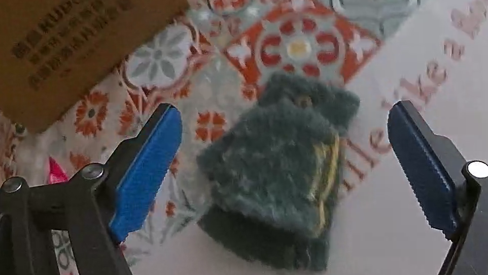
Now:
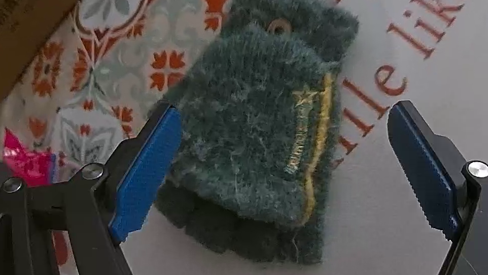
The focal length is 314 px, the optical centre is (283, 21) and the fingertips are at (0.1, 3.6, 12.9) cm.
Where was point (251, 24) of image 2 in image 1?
[284, 99]
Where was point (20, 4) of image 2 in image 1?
[74, 55]
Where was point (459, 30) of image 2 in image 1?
[433, 105]
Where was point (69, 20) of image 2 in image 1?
[116, 74]
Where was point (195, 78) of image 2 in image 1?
[240, 135]
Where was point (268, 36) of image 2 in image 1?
[296, 108]
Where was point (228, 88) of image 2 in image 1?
[267, 143]
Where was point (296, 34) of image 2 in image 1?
[316, 107]
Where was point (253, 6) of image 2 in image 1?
[285, 85]
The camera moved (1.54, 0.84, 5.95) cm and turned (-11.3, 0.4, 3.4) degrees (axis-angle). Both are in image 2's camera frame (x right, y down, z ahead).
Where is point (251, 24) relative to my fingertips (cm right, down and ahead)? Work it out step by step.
Same point in image 1: (284, 99)
Lens distortion: small
Without the rotation = (284, 99) rotated by (11.3, -0.4, -3.4) degrees = (284, 35)
Shift in x = 284 - 251 = 33 px
Pixels from centre = 284 - 283 = 1 px
Depth = (focal length * move right - pixels from centre * move ahead) / shift = (314 * 1.54 - 1 * 5.95) / 33 = (483.56 - 5.95) / 33 = 477.61 / 33 = 14.5 cm
Right of the camera = (x - centre x) * depth / focal length = (251 - 283) * 14.5 / 314 = -1.5 cm
Down from the camera = (y - centre y) * depth / focal length = (24 - 21) * 14.5 / 314 = 0.1 cm
From the fingertips = (right, down, depth) - fingertips = (-1.5, 0.1, 14.5) - (0.1, 3.6, 12.9) = (-1.6, -3.5, 1.6) cm
Between the fingers? no
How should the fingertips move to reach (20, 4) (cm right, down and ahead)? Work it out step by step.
Same point in image 1: (74, 55)
Lens distortion: too large to triangulate
Depth ≈ 18.2 cm
Right of the camera ≈ -20.8 cm
Down from the camera ≈ -1.3 cm
From the fingertips = (right, down, depth) - fingertips = (-20.8, -1.3, 18.2) - (0.1, 3.6, 12.9) = (-20.9, -4.9, 5.3) cm
Between the fingers? no
